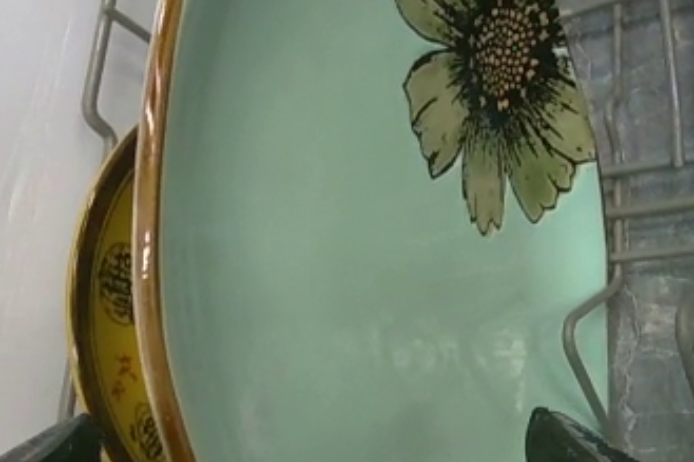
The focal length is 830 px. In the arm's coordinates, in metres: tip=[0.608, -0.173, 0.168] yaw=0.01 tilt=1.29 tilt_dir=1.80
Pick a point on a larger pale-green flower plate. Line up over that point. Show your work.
Larger pale-green flower plate: at (353, 245)
Spot straight below the gripper: (313, 435)
Offset right in the picture ≈ -0.002 m
Offset up in the picture ≈ 0.044 m
Picture right, in the arm's axes = (cos(yaw), sin(yaw)) = (cos(0.01), sin(0.01)) = (1.000, 0.010)
Picture up, in the arm's axes = (-sin(yaw), cos(yaw)) = (-0.010, 1.000)
Move = offset right × picture right + offset up × picture up = -0.002 × (1.000, 0.010) + 0.044 × (-0.010, 1.000) = (-0.002, 0.044) m
Goal = tip + move = (0.608, -0.173) + (-0.002, 0.044) = (0.606, -0.129) m
Length of the move = √((-0.002)² + 0.044²) = 0.044 m
Lined up to begin with (within 0.02 m)? 0.044 ≥ 0.02, so no
